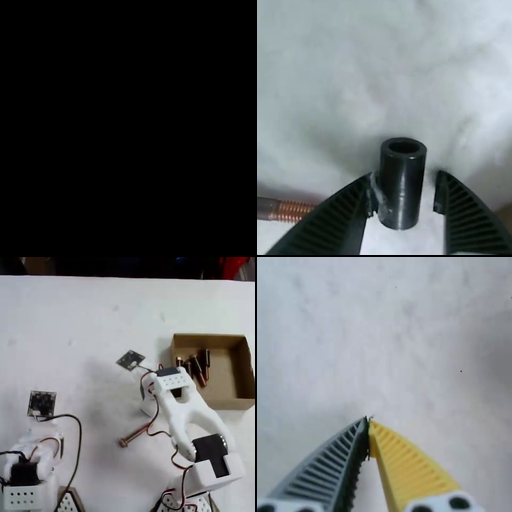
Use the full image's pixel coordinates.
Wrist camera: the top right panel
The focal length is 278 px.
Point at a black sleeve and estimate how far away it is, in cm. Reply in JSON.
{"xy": [403, 172], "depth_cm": 12.1}
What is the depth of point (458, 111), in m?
0.136
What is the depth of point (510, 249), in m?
0.089
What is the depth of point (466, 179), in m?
0.152
